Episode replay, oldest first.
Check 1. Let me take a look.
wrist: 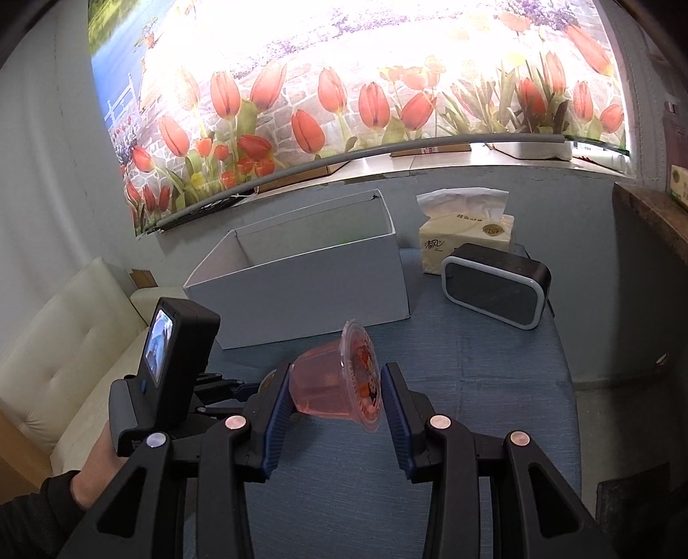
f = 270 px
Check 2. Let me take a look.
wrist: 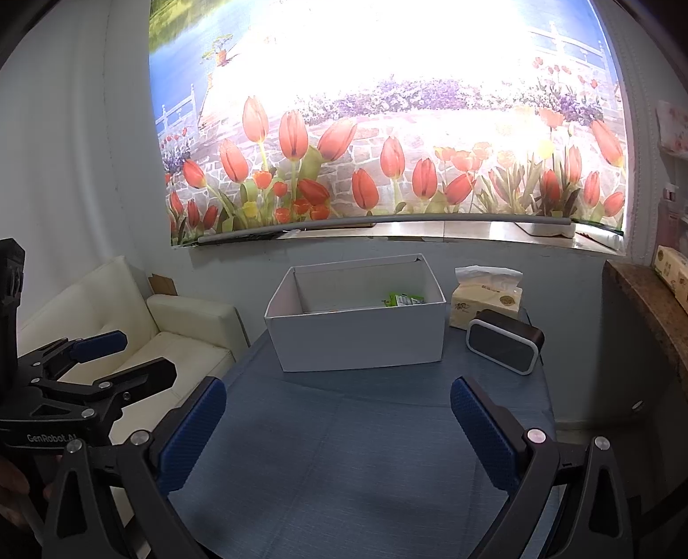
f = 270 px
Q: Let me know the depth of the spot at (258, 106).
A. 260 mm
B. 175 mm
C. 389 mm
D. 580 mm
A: D
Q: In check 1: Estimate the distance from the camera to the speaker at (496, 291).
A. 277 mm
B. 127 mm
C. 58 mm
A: A
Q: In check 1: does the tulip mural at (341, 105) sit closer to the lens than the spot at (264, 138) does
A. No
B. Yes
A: B
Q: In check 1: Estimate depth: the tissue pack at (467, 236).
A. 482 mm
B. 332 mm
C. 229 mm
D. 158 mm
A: B
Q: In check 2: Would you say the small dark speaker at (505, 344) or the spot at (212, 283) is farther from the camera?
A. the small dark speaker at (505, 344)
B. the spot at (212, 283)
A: B
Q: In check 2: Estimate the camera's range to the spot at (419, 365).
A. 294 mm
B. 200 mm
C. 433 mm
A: C
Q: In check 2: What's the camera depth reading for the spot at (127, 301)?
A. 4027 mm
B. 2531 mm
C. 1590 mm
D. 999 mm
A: D
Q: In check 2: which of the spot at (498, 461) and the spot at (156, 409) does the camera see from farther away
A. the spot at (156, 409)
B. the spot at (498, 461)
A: A
